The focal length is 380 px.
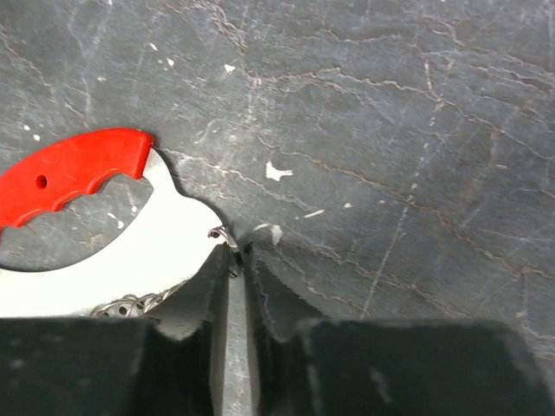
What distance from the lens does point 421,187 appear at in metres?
0.143

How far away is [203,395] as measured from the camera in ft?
0.195

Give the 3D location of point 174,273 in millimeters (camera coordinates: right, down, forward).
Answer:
(-45, 29, 161)

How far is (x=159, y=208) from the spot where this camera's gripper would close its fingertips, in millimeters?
41

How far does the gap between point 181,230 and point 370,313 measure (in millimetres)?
84

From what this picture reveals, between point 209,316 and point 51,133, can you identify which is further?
point 51,133

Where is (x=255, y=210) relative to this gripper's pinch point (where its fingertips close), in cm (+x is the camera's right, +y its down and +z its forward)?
(0.7, -1.6, 0.6)

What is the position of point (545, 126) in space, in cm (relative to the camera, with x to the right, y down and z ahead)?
(9.0, -2.7, 13.5)

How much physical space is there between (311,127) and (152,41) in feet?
0.256

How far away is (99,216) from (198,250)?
0.052m

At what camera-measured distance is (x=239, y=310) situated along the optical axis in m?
0.159

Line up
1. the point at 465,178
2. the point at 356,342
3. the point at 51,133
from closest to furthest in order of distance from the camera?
the point at 356,342 → the point at 465,178 → the point at 51,133

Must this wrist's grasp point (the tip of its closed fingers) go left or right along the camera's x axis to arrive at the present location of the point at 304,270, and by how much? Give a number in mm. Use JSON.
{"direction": "right", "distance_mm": 27}

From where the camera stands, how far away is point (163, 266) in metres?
0.162

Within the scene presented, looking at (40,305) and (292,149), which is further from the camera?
(40,305)

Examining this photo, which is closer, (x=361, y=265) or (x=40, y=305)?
(x=361, y=265)

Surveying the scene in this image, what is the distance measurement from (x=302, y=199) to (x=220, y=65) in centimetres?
6.4

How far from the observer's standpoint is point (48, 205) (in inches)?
6.53

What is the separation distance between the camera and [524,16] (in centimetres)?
13.3

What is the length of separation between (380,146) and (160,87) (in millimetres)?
93

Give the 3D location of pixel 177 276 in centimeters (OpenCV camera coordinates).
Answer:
(-4.4, 3.0, 16.1)

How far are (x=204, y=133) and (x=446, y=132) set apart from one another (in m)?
0.092

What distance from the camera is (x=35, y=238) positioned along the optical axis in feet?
0.573

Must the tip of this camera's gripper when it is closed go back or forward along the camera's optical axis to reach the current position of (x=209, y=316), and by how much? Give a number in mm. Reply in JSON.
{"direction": "back", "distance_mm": 72}

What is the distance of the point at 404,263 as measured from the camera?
14.6 cm

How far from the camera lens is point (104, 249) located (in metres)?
0.167

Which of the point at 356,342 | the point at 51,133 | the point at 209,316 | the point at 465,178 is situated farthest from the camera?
the point at 51,133
